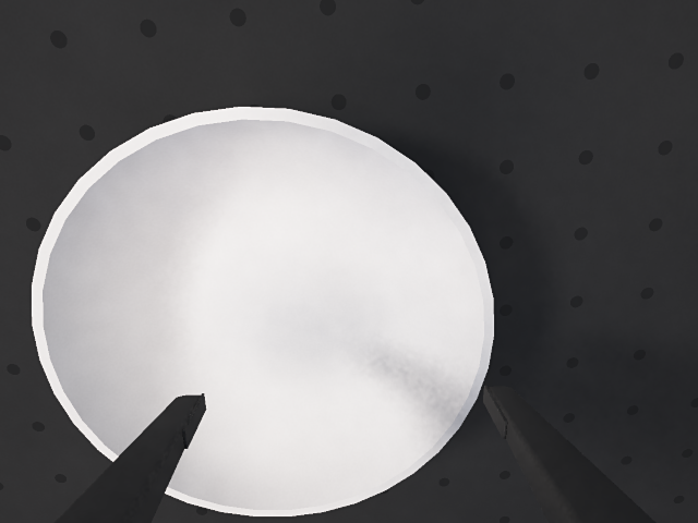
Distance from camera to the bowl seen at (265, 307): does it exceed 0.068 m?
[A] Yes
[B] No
A

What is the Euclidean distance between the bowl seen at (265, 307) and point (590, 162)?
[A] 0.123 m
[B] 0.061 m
A

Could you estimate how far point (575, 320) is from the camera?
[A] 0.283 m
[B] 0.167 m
B

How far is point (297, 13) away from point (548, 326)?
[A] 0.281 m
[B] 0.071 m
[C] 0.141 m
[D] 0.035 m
C

